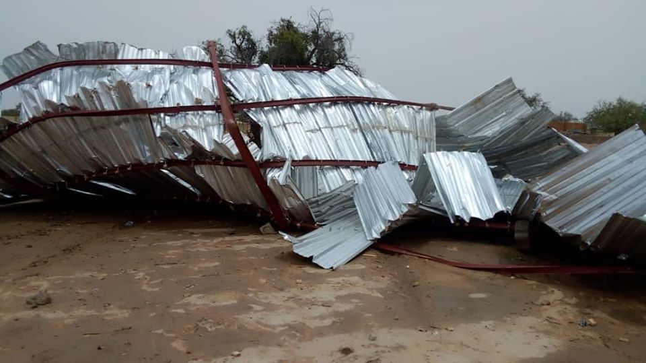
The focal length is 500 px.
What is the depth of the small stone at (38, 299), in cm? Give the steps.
Edge pixels: (26, 304), (50, 294)
Actual span ≈ 21.9 cm
Span in the image = √((50 - 26)² + (304 - 294)²) = 26 px
Distance from the camera = focal length · actual span / span in the image = 500 · 21.9 / 26 = 421.2 cm
